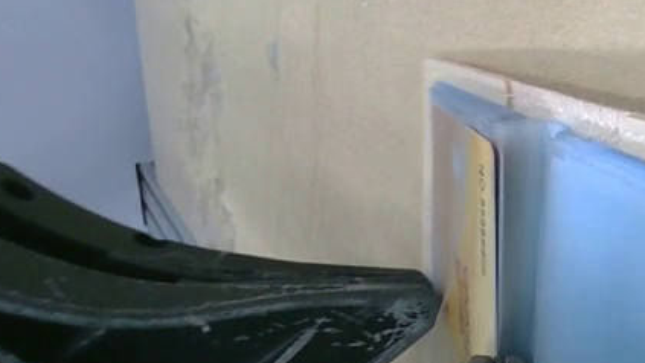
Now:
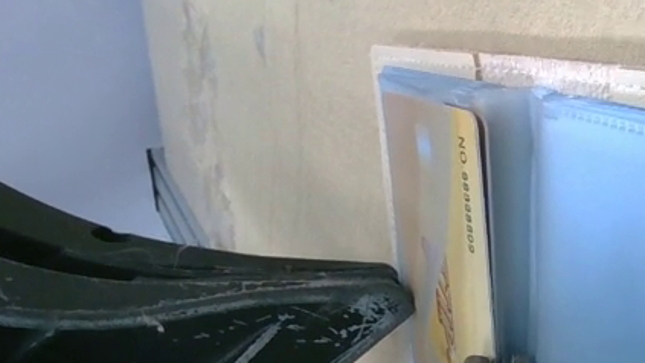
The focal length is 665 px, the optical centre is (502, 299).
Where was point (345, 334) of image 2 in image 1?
[378, 338]
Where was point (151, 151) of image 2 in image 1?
[140, 166]
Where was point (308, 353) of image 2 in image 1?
[343, 356]
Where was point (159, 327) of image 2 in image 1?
[204, 327]
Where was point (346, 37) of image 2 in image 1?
[372, 52]
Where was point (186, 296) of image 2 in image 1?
[230, 299]
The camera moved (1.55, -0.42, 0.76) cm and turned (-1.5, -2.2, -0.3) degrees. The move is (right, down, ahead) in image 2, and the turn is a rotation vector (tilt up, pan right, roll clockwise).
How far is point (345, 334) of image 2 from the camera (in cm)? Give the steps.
Match in image 1: (378, 338)
Lens distortion: small
Corrected for the turn = (378, 338) rotated by (1.5, 2.2, 0.3) degrees = (404, 320)
Parallax in x = 404 - 345 = 59 px
Pixels from centre = 404 - 502 = -98 px
Depth = (focal length · move right - pixels from centre · move ahead) / parallax = (665 · 1.55 - (-98) · 0.76) / 59 = (1030.75 - (-74.48)) / 59 = 1105.23 / 59 = 18.7 cm
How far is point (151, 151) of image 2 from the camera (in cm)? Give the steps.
Match in image 1: (140, 166)
Lens distortion: small
Corrected for the turn = (140, 166) rotated by (1.5, 2.2, 0.3) degrees = (171, 149)
Parallax in x = 171 - 151 = 20 px
Pixels from centre = 171 - 502 = -331 px
Depth = (focal length · move right - pixels from centre · move ahead) / parallax = (665 · 1.55 - (-331) · 0.76) / 20 = (1030.75 - (-251.56)) / 20 = 1282.31 / 20 = 64.1 cm
